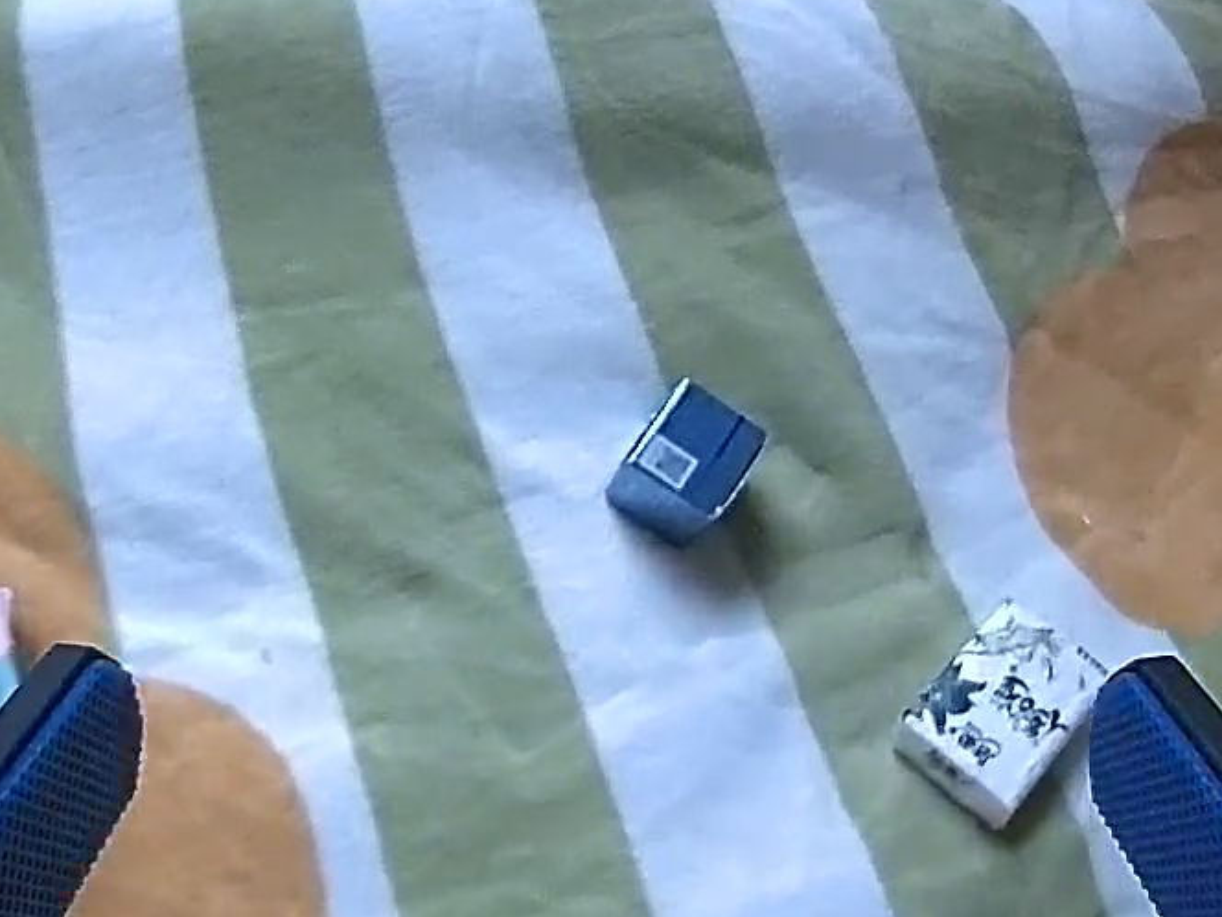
Tell me the width of the small blue carton in the real world. Measure in cm. Just the number.
Answer: 3.5
Taking depth into account, what's the distance between the blanket near (x=214, y=113) and the small blue carton near (x=685, y=470), in cm? Just the number.
Answer: 21.9
